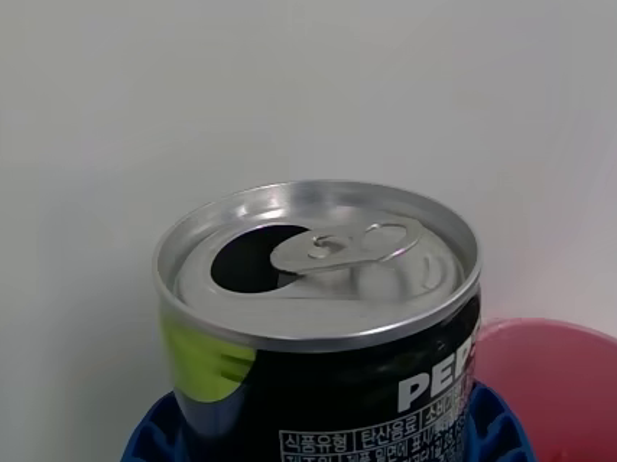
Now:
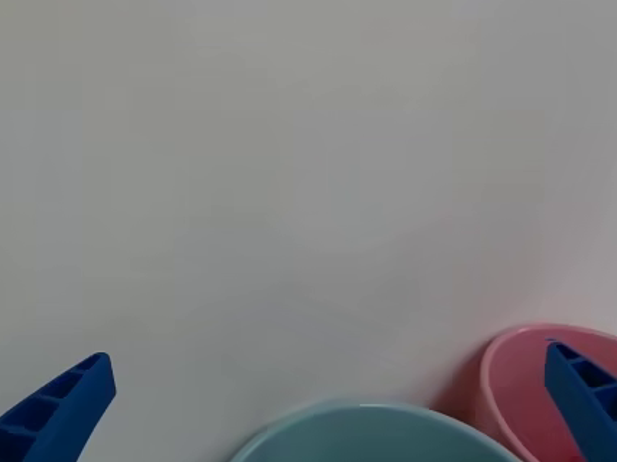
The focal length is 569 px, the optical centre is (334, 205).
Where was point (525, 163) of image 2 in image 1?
[510, 154]
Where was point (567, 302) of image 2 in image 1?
[553, 296]
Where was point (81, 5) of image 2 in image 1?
out of view
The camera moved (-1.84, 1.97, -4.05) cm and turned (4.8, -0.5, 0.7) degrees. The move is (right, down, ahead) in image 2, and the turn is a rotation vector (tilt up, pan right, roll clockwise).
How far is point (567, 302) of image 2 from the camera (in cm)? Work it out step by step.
Match in image 1: (553, 296)
Lens distortion: small
With the camera's turn undone = (553, 296) rotated by (-4.8, 0.5, -0.7) degrees = (564, 343)
Parallax in y = 343 - 302 = 41 px
Pixels from centre = 343 - 205 = 138 px
Depth = (focal length * move down - pixels from centre * move ahead) / parallax = (569 * 1.97 - 138 * (-4.05)) / 41 = (1120.93 - (-558.9)) / 41 = 1679.83 / 41 = 41.0 cm
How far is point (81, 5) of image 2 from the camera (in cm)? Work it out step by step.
Match in image 1: out of view, so can't triangulate
Depth by eye ≈ 15.2 cm
